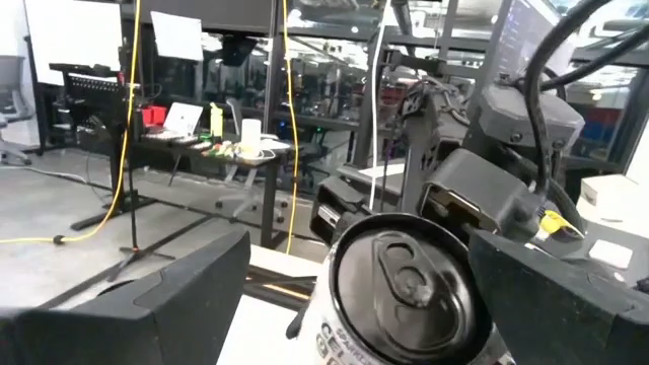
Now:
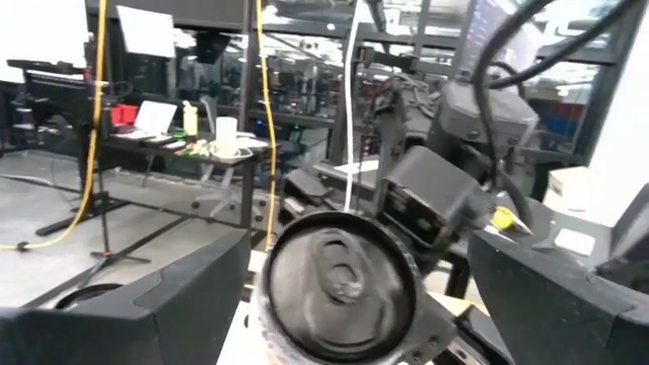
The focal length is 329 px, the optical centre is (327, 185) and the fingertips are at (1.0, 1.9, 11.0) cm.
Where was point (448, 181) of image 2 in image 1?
[496, 185]
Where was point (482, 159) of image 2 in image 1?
[523, 163]
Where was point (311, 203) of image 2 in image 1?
[348, 210]
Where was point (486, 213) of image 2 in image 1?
[536, 217]
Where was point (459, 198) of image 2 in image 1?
[509, 201]
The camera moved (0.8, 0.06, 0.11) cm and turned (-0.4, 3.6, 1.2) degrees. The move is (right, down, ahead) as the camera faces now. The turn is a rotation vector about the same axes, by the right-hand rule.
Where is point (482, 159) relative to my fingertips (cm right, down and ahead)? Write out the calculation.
Match in image 1: (523, 163)
Lens distortion: small, but the point shifts too little to triangulate reliably
Depth ≈ 22.2 cm
Right of the camera = (x - centre x) × depth / focal length = (482 - 327) × 22.2 / 329 = 10.5 cm
Down from the camera = (y - centre y) × depth / focal length = (159 - 185) × 22.2 / 329 = -1.8 cm
From the fingertips = (right, down, depth) - fingertips = (10.5, -1.8, 22.2) - (1.0, 1.9, 11.0) = (9.5, -3.7, 11.2) cm
Between the fingers? no
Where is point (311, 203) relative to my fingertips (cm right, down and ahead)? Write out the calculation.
Match in image 1: (348, 210)
Lens distortion: small, but the point shifts too little to triangulate reliably
Depth ≈ 23.8 cm
Right of the camera = (x - centre x) × depth / focal length = (311 - 327) × 23.8 / 329 = -1.2 cm
Down from the camera = (y - centre y) × depth / focal length = (203 - 185) × 23.8 / 329 = 1.3 cm
From the fingertips = (right, down, depth) - fingertips = (-1.2, 1.3, 23.8) - (1.0, 1.9, 11.0) = (-2.2, -0.6, 12.8) cm
Between the fingers? no
